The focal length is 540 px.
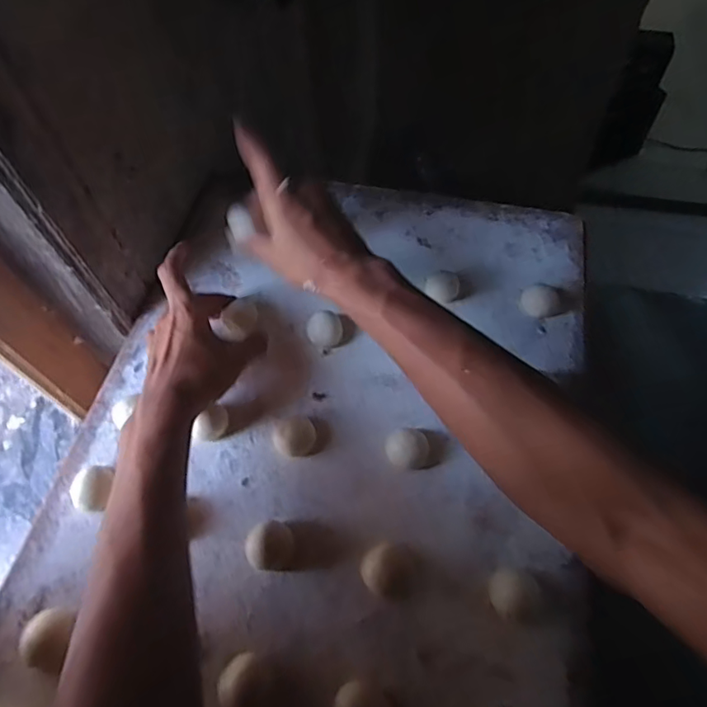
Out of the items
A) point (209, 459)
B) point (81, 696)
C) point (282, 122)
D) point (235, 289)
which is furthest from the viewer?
point (282, 122)

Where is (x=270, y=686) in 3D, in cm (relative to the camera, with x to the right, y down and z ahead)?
(-5.6, 21.7, 38.5)

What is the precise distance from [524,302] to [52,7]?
0.449 meters

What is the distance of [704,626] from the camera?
10.69 inches

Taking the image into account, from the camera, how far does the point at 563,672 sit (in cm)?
39.1

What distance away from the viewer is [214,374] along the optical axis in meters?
0.419

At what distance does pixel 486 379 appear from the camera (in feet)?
1.153

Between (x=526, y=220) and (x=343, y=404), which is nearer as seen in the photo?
(x=343, y=404)

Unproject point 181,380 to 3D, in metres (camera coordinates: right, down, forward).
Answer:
(-0.125, 0.017, 0.393)

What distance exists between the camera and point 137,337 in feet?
1.669

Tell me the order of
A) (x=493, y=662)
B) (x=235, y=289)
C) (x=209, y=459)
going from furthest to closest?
(x=235, y=289) > (x=209, y=459) > (x=493, y=662)

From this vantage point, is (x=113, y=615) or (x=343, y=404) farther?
(x=343, y=404)

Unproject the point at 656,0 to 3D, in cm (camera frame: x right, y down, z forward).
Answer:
(103.5, -121.3, 172.8)

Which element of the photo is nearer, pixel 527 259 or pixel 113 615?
pixel 113 615

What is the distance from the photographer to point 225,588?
417 mm

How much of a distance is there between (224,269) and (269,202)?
158 mm

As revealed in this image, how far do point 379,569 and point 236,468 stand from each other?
0.139 metres

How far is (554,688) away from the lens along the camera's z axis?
0.388 metres

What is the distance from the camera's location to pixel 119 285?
48.6cm

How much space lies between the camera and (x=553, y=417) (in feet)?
1.082

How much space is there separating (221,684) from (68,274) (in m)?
0.325

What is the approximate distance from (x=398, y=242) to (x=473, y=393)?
24.2 centimetres
